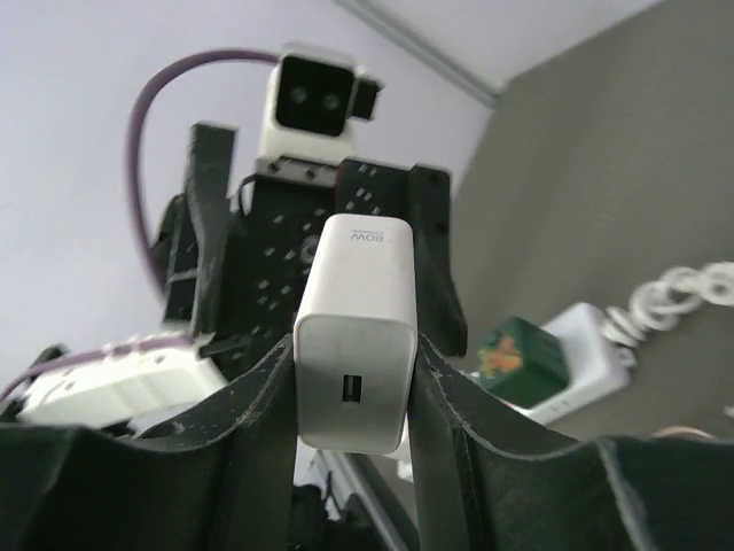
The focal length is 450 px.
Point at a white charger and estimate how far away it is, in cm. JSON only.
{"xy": [356, 332], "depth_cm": 10.9}
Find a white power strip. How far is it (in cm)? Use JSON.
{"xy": [116, 389], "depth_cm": 35.9}
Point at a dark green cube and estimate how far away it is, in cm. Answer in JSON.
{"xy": [523, 370], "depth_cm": 36.5}
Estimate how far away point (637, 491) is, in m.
0.031
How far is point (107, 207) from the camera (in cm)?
71.6
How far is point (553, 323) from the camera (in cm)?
43.1
